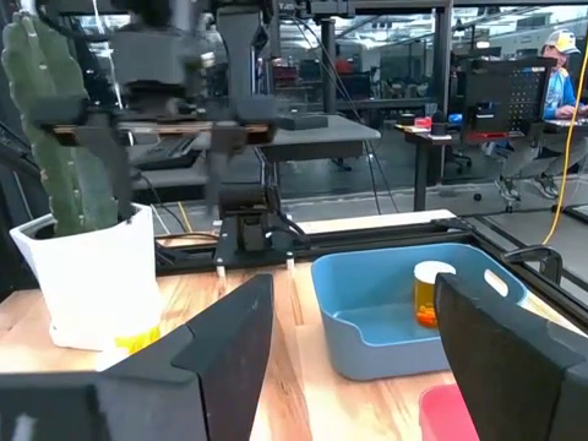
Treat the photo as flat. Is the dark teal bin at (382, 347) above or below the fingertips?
Below.
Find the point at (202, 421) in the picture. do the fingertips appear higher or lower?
Higher.
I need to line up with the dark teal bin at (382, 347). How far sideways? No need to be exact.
Right: 0.04m.
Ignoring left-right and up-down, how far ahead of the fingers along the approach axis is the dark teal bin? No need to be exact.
0.20m.
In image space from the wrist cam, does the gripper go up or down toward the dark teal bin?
Down.
